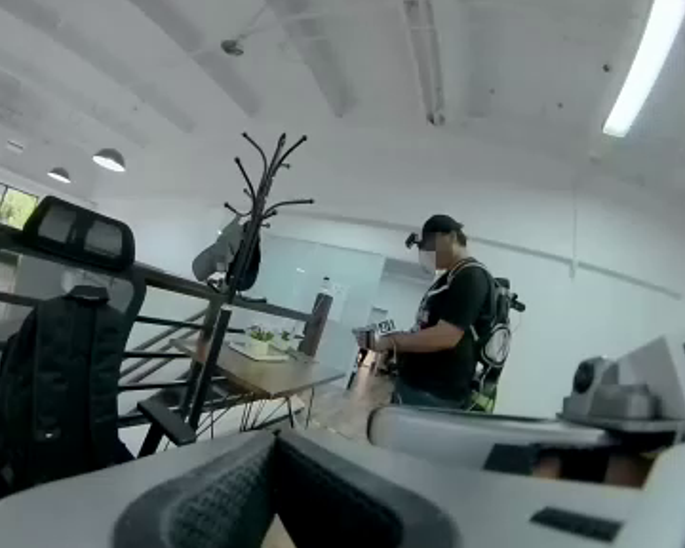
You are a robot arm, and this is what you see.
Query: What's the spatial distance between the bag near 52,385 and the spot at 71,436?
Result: 0.14 m
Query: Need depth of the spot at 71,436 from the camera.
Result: 0.40 m
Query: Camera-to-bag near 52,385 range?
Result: 0.38 m
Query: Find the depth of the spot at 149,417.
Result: 0.63 m
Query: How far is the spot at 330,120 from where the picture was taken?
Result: 3.53 m
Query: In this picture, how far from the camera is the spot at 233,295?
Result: 1.03 m
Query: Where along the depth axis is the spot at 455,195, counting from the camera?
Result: 3.16 m
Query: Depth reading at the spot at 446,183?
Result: 3.20 m
